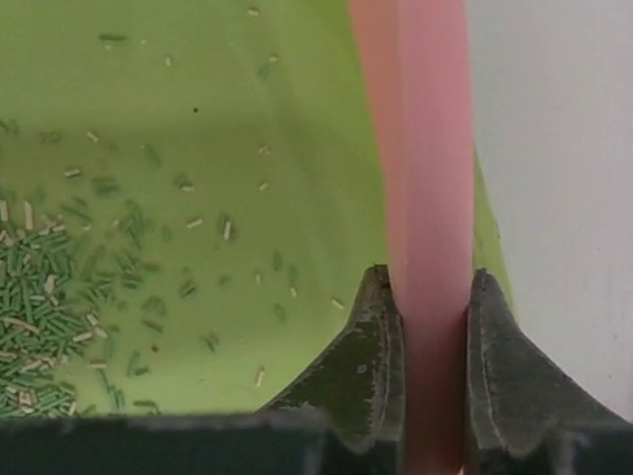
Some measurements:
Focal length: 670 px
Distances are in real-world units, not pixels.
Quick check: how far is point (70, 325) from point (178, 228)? 47 millimetres
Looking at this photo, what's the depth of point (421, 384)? 86 millimetres
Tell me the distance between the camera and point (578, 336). 286 millimetres
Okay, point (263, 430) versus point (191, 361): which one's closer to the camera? point (263, 430)
